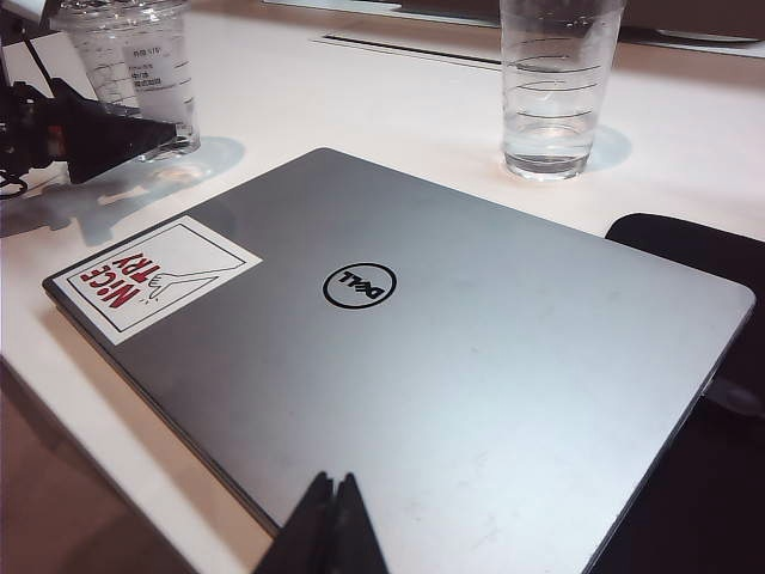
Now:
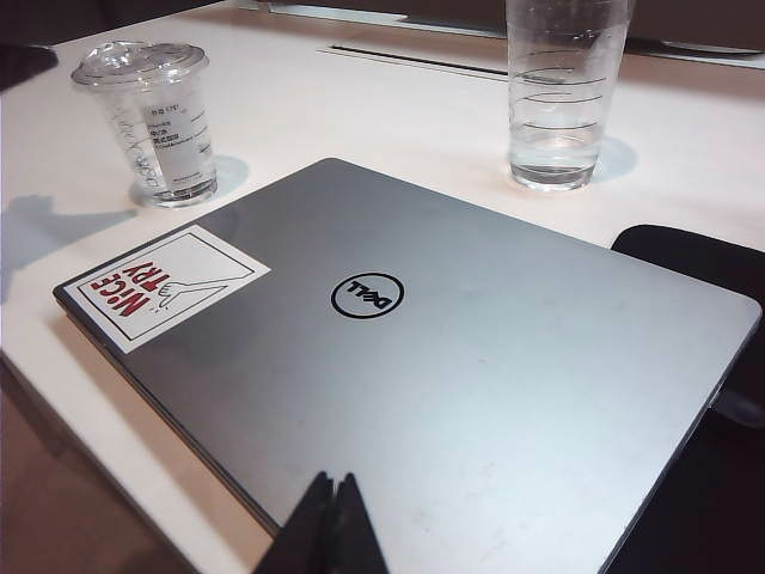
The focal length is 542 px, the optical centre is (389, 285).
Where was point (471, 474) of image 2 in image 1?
[463, 463]
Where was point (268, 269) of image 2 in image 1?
[259, 260]
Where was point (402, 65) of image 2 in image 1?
[394, 54]
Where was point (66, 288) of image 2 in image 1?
[55, 280]
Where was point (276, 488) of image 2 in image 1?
[268, 481]
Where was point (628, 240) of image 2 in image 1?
[622, 229]
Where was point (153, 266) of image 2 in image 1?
[143, 257]
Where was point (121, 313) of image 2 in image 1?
[111, 305]
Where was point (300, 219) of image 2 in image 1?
[292, 209]
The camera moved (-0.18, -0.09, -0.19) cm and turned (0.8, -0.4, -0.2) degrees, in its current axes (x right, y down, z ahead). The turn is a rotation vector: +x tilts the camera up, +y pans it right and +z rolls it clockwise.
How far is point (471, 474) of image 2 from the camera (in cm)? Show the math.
Same point in image 1: (463, 463)
Lens distortion: small
Corrected for the turn = (463, 463) rotated by (-0.8, 0.4, 0.2) degrees = (467, 472)
Parallax in x = 467 - 471 = -4 px, too small to triangulate
Depth by eye: about 20.5 cm
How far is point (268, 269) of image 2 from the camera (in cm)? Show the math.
Same point in image 1: (259, 260)
Lens distortion: small
Corrected for the turn = (259, 260) rotated by (-0.8, 0.4, 0.2) degrees = (263, 267)
Parallax in x = 263 - 268 = -5 px, too small to triangulate
Depth by eye: about 32.2 cm
